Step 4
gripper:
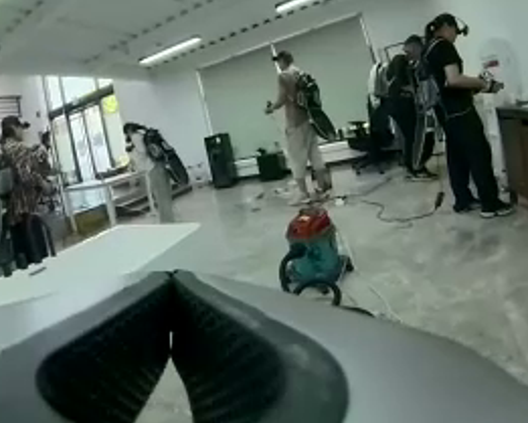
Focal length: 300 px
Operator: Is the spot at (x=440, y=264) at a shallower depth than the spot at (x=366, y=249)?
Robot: yes
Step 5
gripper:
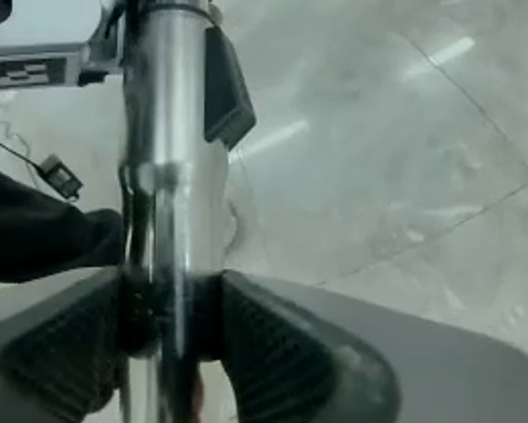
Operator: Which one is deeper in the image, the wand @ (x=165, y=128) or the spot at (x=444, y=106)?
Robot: It's the spot at (x=444, y=106).
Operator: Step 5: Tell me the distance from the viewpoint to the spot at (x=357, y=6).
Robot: Looks like 65 cm.
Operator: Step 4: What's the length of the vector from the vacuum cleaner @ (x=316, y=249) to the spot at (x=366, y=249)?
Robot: Just about 62 cm.
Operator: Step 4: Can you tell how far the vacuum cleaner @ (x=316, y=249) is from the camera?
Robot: It's roughly 207 cm from the lens.
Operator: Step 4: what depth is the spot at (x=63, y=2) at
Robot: 212 cm or so.
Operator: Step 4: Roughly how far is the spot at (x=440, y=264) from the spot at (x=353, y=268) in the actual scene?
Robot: I'd say 56 cm.
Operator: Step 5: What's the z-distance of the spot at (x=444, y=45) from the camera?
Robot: About 54 cm.
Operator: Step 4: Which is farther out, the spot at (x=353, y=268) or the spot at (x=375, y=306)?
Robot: It would be the spot at (x=353, y=268).
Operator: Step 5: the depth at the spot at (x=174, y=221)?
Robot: Maybe 11 cm.
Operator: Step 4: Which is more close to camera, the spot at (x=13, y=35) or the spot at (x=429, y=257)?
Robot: Going with the spot at (x=429, y=257).
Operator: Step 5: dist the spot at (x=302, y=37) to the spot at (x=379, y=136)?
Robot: I'd say 33 cm.
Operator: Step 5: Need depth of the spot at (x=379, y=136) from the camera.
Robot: The depth is 52 cm.
